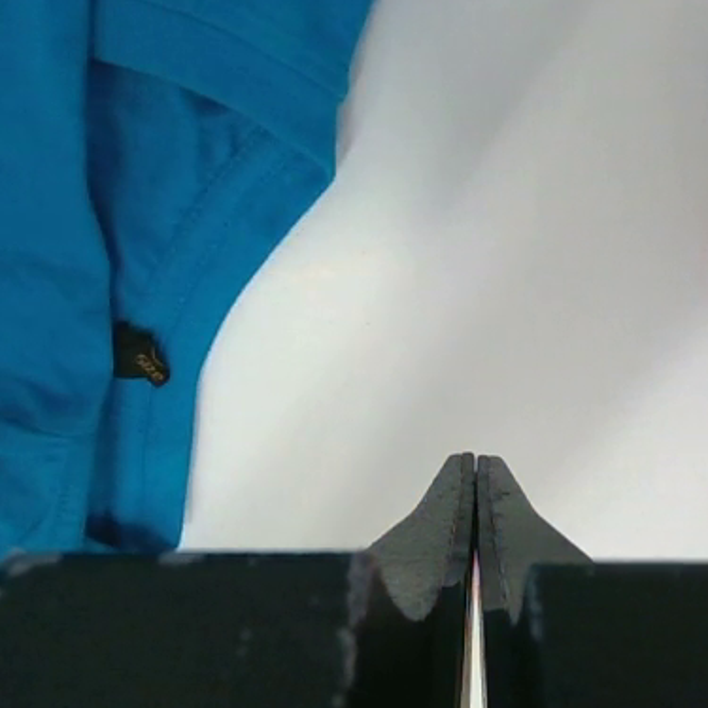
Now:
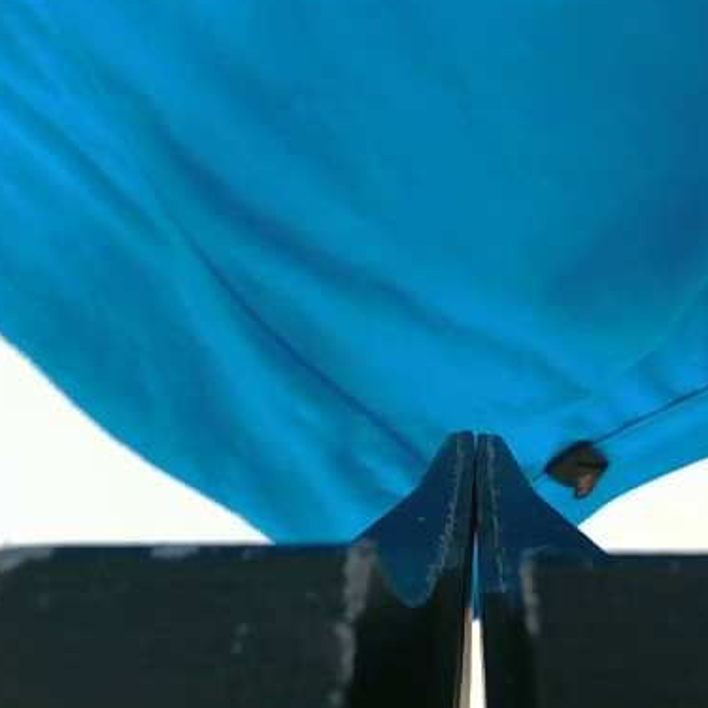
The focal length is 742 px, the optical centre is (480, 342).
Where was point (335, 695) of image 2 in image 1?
on the gripper
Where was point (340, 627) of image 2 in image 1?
on the gripper
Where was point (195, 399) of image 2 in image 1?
out of view
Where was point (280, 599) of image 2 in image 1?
on the gripper
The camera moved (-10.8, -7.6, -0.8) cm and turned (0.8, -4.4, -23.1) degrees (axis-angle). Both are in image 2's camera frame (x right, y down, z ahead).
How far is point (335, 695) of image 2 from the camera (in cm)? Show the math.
Match in image 1: it moves with the camera, so can't triangulate
Depth ≈ 3.4 cm
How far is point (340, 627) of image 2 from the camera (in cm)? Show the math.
Match in image 1: it moves with the camera, so can't triangulate
Depth ≈ 3.5 cm
